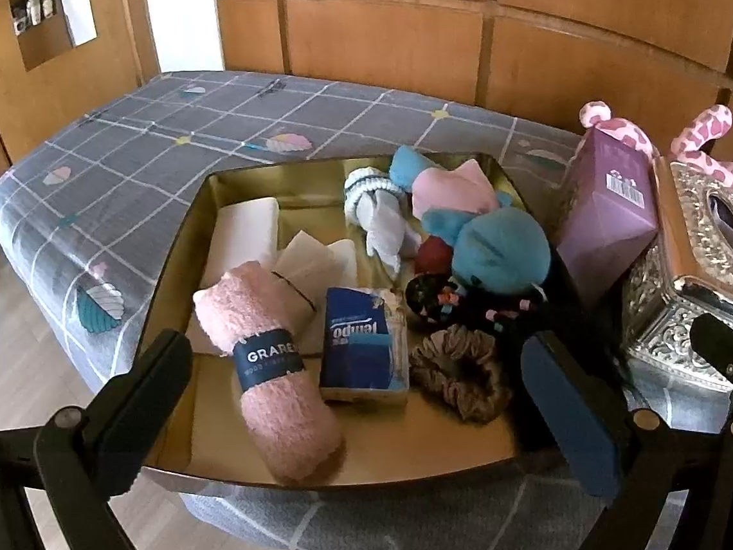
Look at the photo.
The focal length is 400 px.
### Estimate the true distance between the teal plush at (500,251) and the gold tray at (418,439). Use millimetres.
That's roughly 127 mm.

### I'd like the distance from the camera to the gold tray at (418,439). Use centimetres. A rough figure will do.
Looks like 21 cm.

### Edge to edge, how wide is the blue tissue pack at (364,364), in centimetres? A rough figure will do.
Just about 5 cm.

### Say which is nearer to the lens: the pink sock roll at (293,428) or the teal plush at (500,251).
I'd say the pink sock roll.

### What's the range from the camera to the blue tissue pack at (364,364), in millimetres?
Estimated at 224 mm.

